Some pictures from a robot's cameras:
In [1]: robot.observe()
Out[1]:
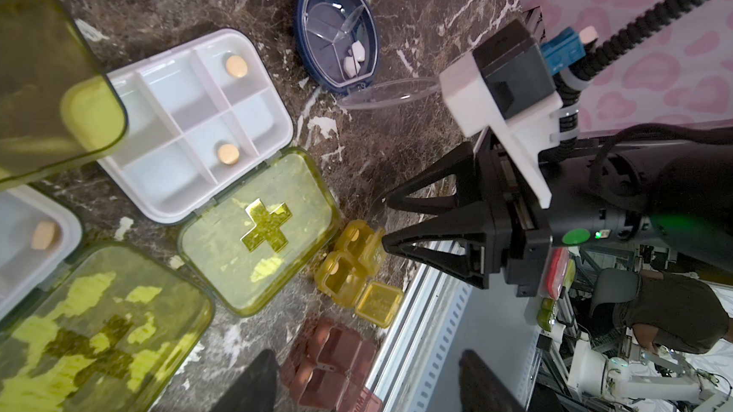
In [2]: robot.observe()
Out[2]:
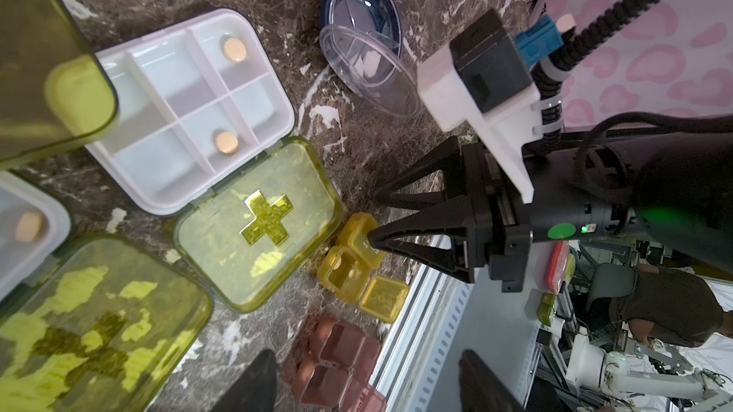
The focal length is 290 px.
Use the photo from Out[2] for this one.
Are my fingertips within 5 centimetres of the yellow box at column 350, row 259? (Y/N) N
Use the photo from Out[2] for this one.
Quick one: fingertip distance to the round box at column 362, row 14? The gap between the jaw tips and the round box at column 362, row 14 is about 22.5 centimetres.
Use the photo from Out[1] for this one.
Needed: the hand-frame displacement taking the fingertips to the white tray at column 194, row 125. The end effector reaches the white tray at column 194, row 125 with its fingertips after moving 8.8 centimetres left, 5.5 centimetres up and 8.5 centimetres forward.
